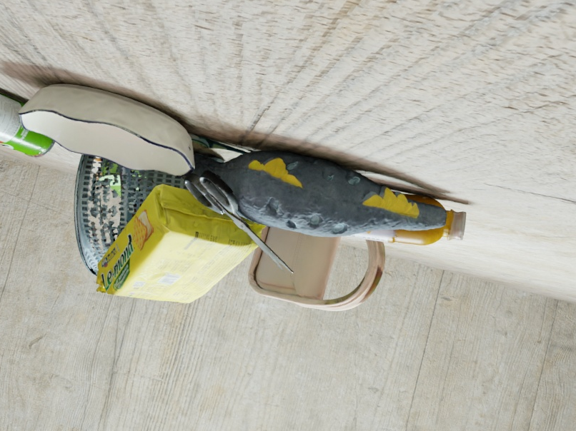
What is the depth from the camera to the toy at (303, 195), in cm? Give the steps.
Edges: (192, 170), (446, 224)
Actual size across the view ≈ 31.0 cm
Size in the image = sqrt((446 - 192)^2 + (224 - 170)^2) = 260 px
Focal length ≈ 660 px
Distance from the camera = focal length * actual size / size in the image = 660 * 31.0 / 260 = 78.7 cm
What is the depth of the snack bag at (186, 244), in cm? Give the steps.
Edges: (183, 188), (105, 293)
Actual size across the view ≈ 17.8 cm
Size in the image = sqrt((183 - 105)^2 + (293 - 188)^2) = 131 px
Distance from the camera = focal length * actual size / size in the image = 660 * 17.8 / 131 = 89.7 cm
